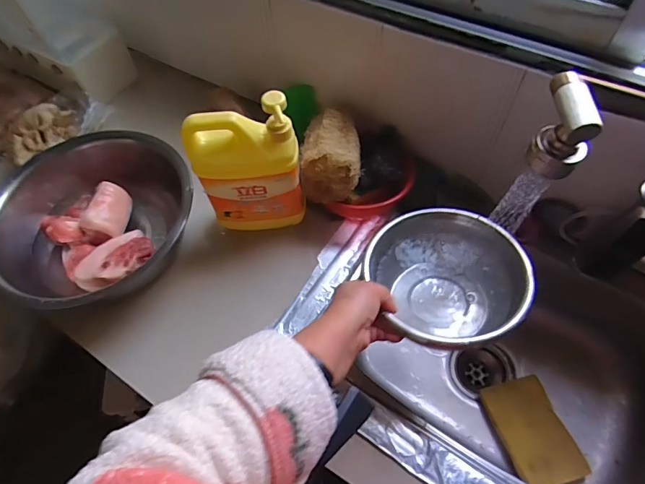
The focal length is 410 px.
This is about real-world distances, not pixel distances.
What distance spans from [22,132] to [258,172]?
18.75 inches

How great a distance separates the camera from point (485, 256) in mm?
529

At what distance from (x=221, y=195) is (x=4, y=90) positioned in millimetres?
628

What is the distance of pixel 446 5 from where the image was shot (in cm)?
58.2

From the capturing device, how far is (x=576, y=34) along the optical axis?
20.11 inches

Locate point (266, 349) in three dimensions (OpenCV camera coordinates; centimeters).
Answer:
(-4.7, 8.9, 34.1)

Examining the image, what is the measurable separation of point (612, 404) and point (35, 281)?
3.070 feet

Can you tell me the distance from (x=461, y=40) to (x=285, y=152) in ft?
0.896

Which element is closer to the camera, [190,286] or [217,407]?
[217,407]

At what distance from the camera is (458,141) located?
0.671m

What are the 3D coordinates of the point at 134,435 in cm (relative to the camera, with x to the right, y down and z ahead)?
(-12.0, 12.3, 26.2)

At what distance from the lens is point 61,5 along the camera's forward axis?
2.631ft

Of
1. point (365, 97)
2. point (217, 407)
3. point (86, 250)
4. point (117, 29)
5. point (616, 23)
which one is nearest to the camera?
point (217, 407)

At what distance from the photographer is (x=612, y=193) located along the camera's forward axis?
557 millimetres

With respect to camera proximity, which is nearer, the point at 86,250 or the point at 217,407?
the point at 217,407

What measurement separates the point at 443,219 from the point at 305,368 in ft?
1.033

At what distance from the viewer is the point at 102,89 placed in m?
0.876

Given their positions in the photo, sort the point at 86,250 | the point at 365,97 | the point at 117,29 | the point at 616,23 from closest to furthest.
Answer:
the point at 616,23
the point at 86,250
the point at 365,97
the point at 117,29

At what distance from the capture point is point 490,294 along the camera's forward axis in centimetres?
52.4

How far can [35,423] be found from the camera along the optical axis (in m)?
1.622

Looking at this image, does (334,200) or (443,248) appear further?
(334,200)

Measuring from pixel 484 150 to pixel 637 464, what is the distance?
0.510 metres

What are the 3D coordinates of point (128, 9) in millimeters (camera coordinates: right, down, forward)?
(-404, -482, 854)
